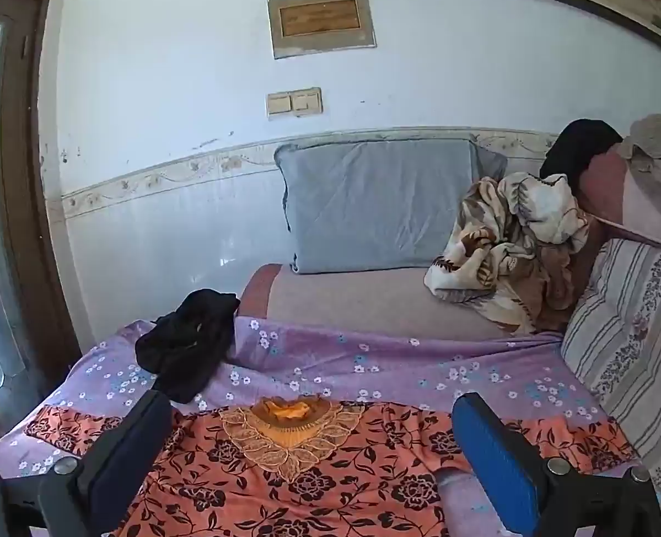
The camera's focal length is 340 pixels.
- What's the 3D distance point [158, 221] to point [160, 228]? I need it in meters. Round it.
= 0.03
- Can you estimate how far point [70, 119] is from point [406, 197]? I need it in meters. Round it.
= 1.35
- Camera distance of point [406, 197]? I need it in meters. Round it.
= 0.92
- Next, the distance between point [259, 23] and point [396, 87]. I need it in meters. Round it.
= 0.51
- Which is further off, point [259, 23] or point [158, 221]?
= point [158, 221]
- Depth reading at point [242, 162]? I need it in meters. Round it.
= 1.03
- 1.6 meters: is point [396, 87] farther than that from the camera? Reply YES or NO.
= NO.
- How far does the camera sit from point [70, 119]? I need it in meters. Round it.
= 1.00
